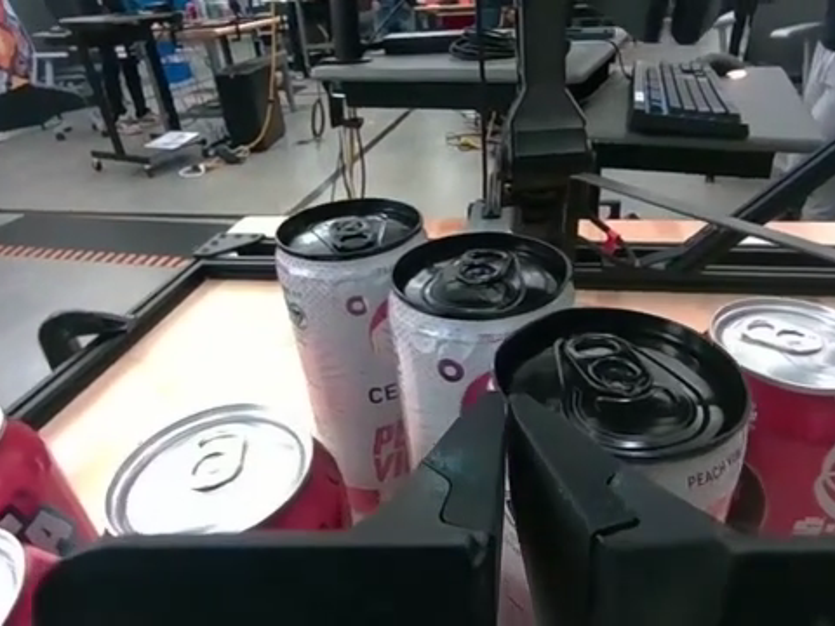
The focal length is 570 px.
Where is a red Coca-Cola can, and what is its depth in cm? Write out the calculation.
Location: (230, 472)
Opposite edges: (117, 471), (336, 465)
Size in the image = √((336 − 117)² + (471 − 465)²) = 219 px
Actual size ≈ 5.8 cm
Distance = focal length × actual size ÷ size in the image = 570 × 5.8 ÷ 219 = 15.1 cm
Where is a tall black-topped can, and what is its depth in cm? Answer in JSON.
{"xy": [480, 280], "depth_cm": 15.7}
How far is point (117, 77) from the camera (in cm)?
382.4
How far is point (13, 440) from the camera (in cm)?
17.3
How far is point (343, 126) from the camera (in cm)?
106.0
